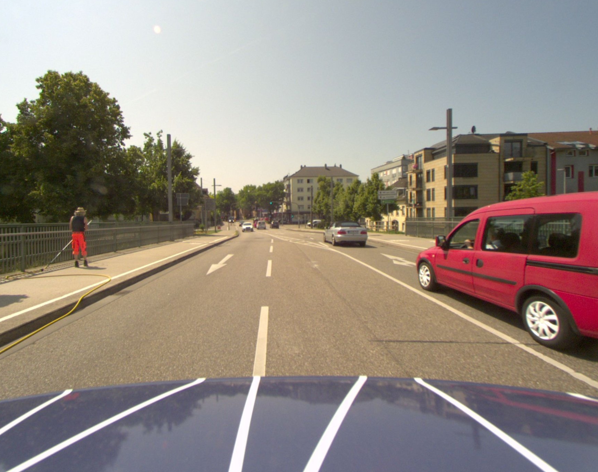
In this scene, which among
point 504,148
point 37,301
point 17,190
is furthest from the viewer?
point 504,148

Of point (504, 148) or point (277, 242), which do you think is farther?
point (504, 148)

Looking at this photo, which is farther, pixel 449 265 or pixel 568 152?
pixel 568 152

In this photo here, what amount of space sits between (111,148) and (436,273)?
25.6 metres

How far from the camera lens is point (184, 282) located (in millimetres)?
8113

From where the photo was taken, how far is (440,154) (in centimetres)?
4600

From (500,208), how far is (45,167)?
49037 mm

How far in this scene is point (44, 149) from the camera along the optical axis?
24.1 metres

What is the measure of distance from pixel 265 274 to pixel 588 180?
48298 millimetres

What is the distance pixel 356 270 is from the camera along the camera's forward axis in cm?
1007

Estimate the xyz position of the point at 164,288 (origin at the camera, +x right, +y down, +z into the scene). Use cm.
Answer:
(-334, 129, 740)

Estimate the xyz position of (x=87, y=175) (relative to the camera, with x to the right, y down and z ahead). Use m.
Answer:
(-17.75, -5.01, 23.76)

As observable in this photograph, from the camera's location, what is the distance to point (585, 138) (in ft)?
147

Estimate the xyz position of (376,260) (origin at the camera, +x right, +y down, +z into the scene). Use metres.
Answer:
(2.80, 0.89, 12.49)

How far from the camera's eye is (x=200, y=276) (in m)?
8.98

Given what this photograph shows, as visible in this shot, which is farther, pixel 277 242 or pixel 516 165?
pixel 516 165

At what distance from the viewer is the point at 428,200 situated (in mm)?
47633

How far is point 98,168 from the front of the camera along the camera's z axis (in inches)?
885

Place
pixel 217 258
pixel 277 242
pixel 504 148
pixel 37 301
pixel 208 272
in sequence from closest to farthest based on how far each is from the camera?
pixel 37 301 < pixel 208 272 < pixel 217 258 < pixel 277 242 < pixel 504 148

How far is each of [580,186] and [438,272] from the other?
47353 millimetres

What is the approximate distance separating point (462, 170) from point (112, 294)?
43.1m

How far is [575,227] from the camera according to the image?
12.2 ft

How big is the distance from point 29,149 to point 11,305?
26.0 metres
